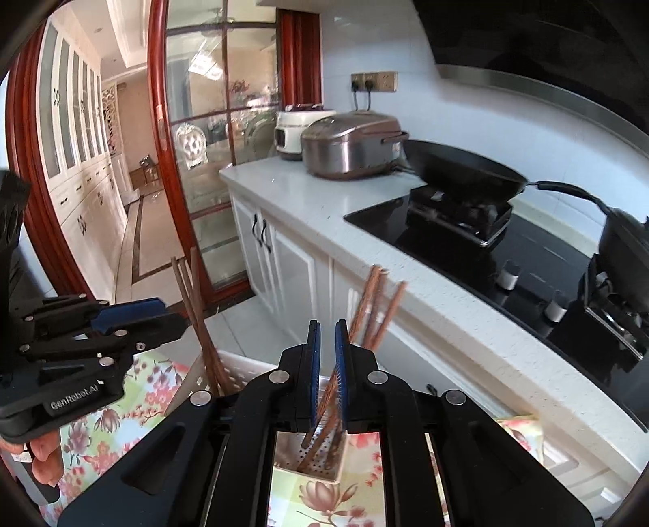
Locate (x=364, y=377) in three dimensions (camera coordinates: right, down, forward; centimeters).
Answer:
(1.3, 3.8, 8.1)

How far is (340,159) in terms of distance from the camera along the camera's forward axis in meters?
0.697

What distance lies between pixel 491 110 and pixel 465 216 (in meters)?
0.455

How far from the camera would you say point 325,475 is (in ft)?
0.701

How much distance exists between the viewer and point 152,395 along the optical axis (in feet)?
0.941

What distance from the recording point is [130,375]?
12.12 inches

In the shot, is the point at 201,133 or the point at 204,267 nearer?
the point at 201,133

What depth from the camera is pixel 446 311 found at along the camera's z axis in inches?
12.08

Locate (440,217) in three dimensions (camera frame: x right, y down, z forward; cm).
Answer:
(25.1, -11.2, 50.1)

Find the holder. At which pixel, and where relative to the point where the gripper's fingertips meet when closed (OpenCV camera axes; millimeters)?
[308, 453], offset (-22, 171, 93)

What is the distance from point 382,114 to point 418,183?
270 millimetres

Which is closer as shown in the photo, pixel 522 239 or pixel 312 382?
pixel 312 382

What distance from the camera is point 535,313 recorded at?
10.95 inches

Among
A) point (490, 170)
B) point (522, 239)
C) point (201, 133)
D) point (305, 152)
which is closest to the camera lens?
point (522, 239)

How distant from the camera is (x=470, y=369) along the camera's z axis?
318 mm

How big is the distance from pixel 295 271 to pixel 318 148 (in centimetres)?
38.5

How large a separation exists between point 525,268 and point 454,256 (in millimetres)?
158

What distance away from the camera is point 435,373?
1.292ft
